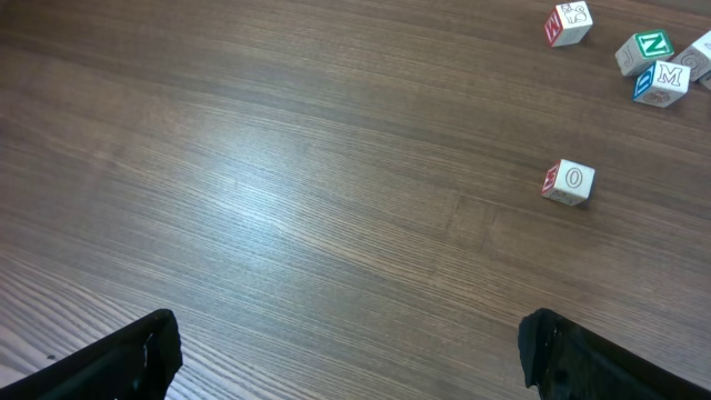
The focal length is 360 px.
Seen from the wrist camera, the pale numbered cube @ column 662, row 81 sits off the gripper axis vertically, at 0.023 metres up.
Horizontally, the pale numbered cube @ column 662, row 81 is offset from the gripper to the right.
Along the gripper's pointing direction, the pale numbered cube @ column 662, row 81 lies ahead of the fingertips by 0.299 metres.
